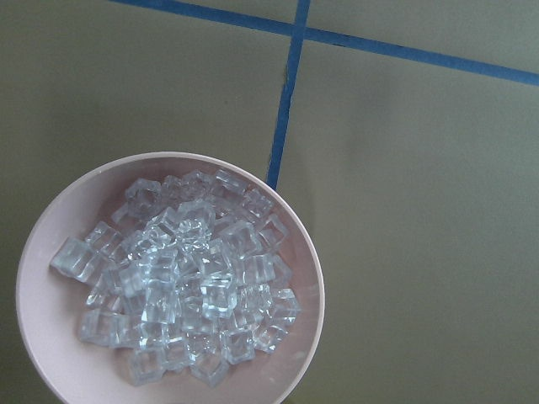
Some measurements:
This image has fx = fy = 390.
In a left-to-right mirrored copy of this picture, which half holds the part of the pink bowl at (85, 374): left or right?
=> right
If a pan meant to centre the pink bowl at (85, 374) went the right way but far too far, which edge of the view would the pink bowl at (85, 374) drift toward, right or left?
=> right
